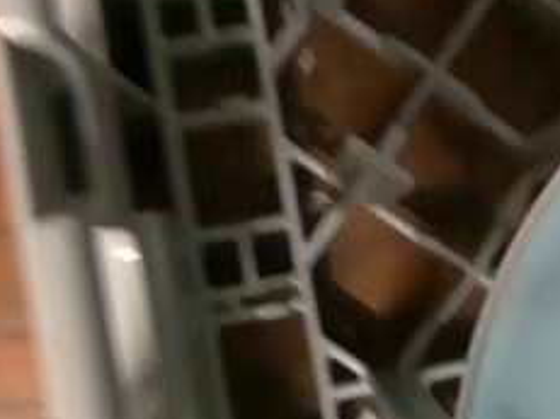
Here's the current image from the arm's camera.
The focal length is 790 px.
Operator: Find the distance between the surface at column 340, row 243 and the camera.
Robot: ~22.2 cm.
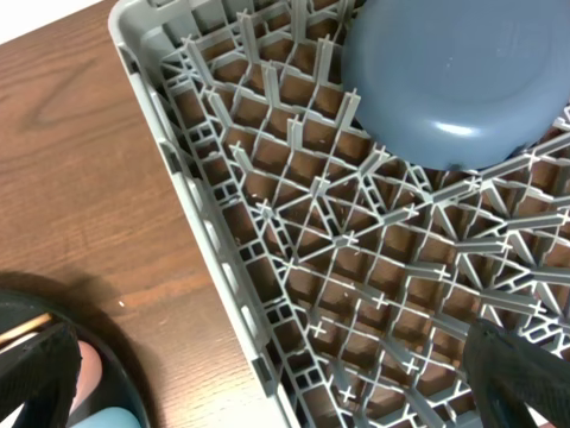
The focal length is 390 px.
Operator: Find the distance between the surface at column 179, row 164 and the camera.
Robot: ~31.5 cm.
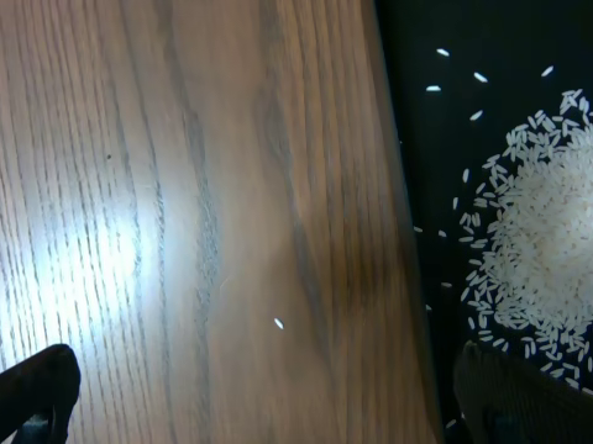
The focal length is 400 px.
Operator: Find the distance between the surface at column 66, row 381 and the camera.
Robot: ~8.7 cm.
